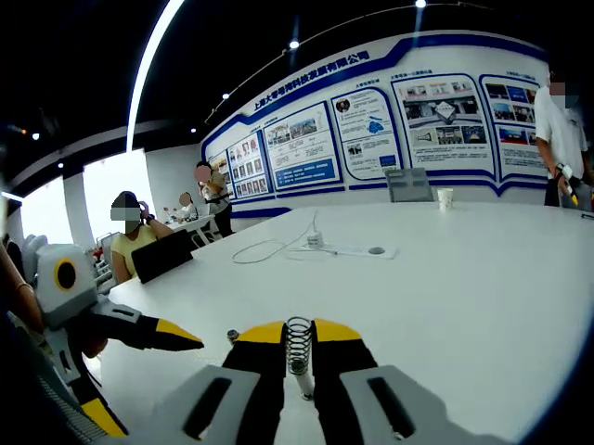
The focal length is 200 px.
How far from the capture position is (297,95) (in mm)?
2195

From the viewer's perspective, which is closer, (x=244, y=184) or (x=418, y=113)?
(x=418, y=113)

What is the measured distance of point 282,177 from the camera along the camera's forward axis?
2.872m

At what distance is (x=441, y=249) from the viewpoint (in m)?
0.349

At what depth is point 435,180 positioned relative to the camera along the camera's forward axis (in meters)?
1.597

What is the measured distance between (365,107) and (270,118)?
4.874 ft

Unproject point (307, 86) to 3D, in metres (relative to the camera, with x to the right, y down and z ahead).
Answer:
(0.091, -1.874, 2.057)

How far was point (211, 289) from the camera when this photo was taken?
1.283 feet

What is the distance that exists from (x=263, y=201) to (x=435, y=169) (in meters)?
2.696

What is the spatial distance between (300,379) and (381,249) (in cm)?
36.6

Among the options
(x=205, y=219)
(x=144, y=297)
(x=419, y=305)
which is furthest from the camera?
(x=205, y=219)

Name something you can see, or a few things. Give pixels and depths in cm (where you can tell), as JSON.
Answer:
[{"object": "spring", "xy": [297, 342]}, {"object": "pin", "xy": [299, 379], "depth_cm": 12.4}]

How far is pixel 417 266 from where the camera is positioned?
32.1cm

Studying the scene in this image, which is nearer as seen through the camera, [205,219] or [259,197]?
[205,219]

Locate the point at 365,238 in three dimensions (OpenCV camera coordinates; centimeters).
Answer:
(17.9, 2.5, 52.1)

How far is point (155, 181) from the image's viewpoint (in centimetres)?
345.5

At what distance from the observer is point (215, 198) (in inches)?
90.95

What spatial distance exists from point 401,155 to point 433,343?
80.27 inches
